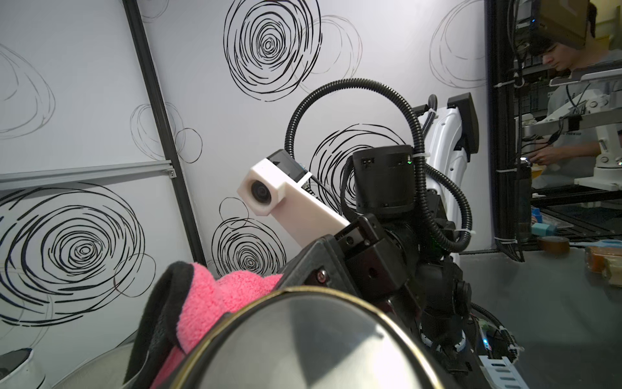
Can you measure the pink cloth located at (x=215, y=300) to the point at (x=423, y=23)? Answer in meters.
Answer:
I'd say 0.734 m.
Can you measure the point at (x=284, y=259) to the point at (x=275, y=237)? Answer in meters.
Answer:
I'd say 0.083 m.
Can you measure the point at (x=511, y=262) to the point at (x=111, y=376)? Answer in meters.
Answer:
I'd say 0.952 m.
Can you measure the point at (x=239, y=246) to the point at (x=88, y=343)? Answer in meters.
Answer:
I'd say 0.438 m.
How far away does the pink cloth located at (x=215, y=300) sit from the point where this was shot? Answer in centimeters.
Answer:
The depth is 10.1 cm.
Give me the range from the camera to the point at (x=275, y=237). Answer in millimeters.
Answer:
About 787 mm from the camera.
